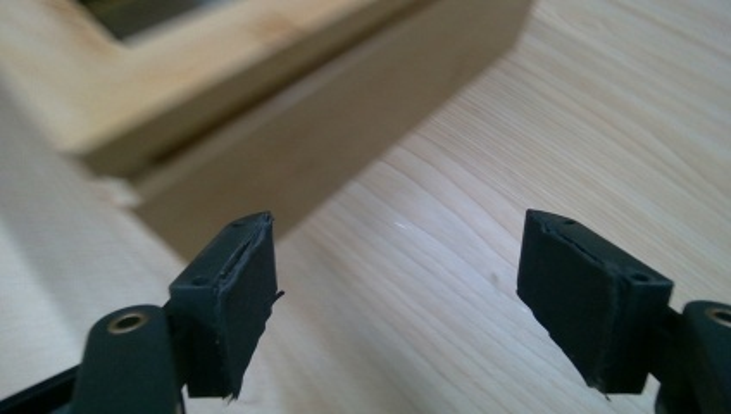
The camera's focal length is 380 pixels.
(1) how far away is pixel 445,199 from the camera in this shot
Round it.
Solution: 0.18 m
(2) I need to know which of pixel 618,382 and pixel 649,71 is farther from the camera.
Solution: Pixel 649,71
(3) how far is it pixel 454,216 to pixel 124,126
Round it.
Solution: 0.14 m
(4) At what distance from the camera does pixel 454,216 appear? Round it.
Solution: 0.18 m
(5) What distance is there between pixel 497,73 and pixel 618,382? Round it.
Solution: 0.20 m
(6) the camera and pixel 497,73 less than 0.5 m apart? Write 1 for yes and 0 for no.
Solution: 1
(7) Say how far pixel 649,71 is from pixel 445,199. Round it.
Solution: 0.17 m
